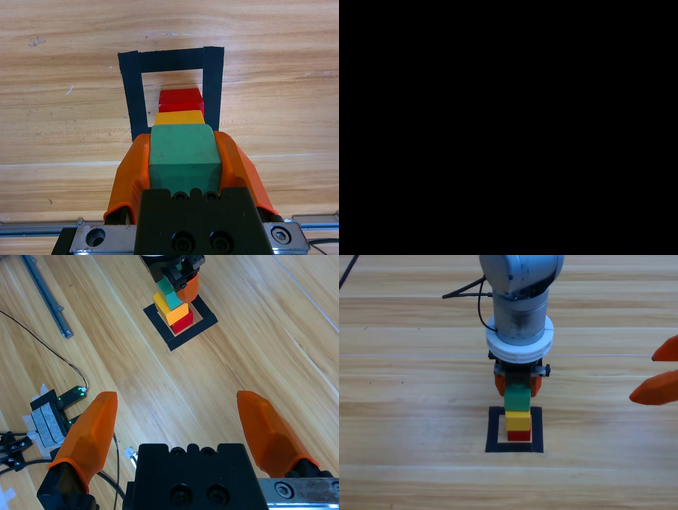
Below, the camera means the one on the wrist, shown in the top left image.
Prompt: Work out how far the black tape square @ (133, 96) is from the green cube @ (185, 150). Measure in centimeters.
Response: 12.6 centimeters

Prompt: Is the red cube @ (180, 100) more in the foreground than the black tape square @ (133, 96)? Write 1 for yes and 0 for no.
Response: 1

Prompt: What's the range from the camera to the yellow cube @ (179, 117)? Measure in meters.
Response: 0.167 meters

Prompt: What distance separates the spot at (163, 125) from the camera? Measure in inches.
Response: 5.3 inches

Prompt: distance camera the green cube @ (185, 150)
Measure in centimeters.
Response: 11.7 centimeters

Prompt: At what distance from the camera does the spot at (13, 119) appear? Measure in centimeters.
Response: 23.9 centimeters

